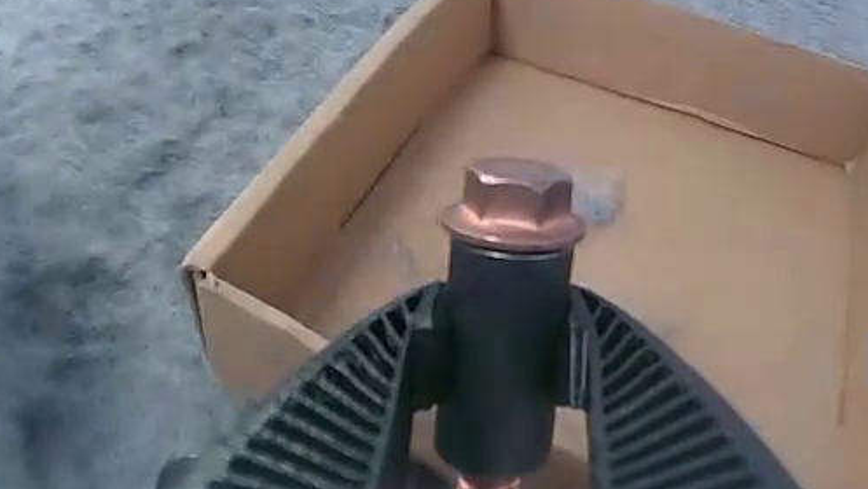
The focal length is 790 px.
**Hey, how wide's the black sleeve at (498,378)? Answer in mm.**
18 mm

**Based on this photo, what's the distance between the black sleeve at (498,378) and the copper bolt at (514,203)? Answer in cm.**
2.5 cm

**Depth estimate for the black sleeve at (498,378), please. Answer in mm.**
113 mm

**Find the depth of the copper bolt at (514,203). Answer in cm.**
11.2 cm

